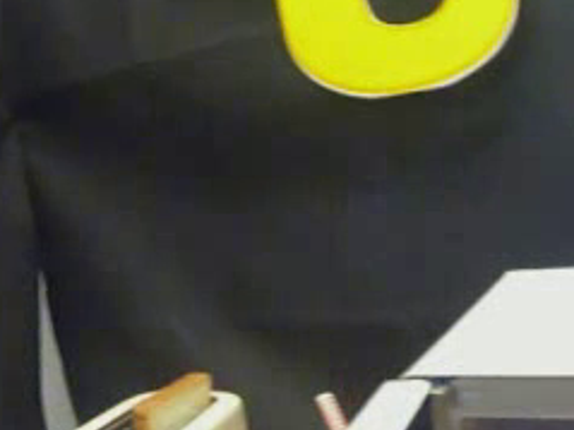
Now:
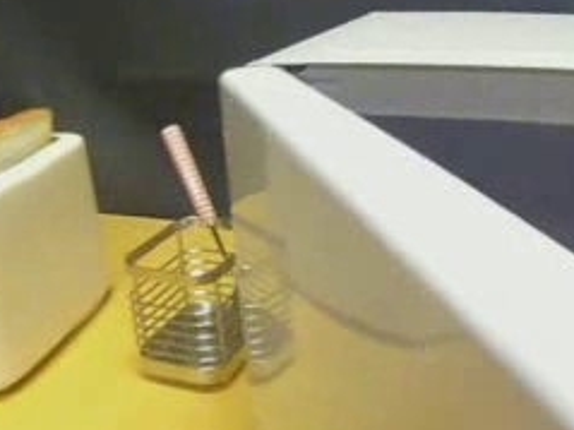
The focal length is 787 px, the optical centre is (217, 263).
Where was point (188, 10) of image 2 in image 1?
[333, 255]
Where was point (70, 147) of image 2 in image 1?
[230, 408]
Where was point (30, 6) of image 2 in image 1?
[178, 242]
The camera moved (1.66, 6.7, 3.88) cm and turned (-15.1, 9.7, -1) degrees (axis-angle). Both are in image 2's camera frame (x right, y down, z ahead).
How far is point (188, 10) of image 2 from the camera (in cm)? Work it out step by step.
In image 1: (333, 255)
Lens distortion: too large to triangulate
Depth by eye ≈ 78.1 cm
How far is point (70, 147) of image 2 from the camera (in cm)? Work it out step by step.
In image 1: (230, 408)
Lens distortion: too large to triangulate
Depth by eye ≈ 61.2 cm
